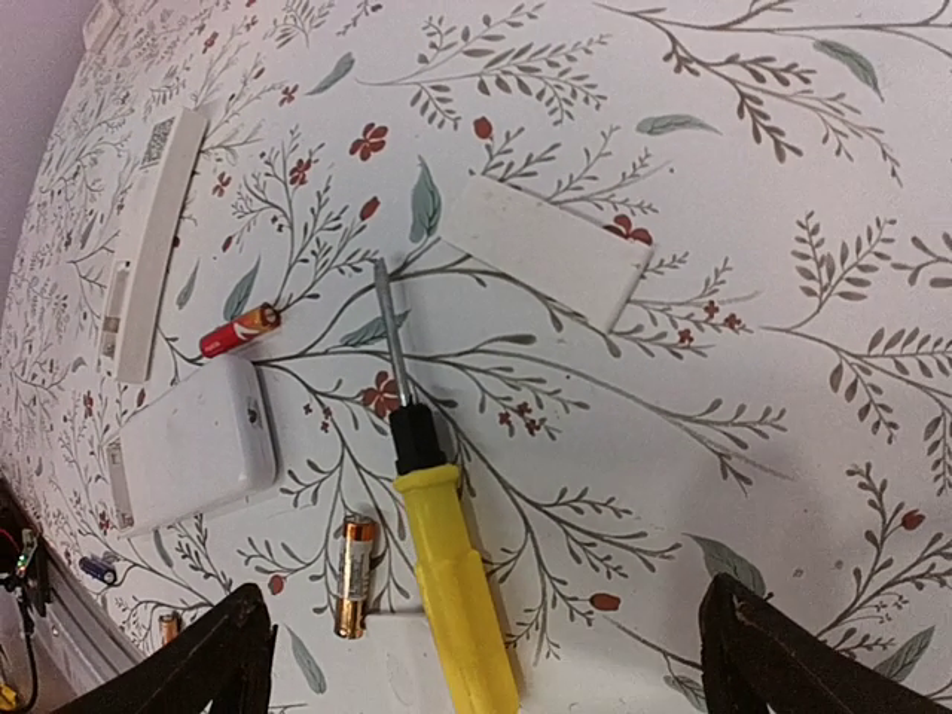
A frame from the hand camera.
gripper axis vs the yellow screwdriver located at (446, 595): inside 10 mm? No.
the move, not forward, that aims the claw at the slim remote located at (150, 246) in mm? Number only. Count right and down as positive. [-167, -45]
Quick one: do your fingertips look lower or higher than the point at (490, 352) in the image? Lower.
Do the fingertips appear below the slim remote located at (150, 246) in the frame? Yes.
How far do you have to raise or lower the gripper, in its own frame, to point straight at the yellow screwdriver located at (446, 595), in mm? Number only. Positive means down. 22
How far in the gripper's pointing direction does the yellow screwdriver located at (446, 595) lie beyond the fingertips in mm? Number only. 22
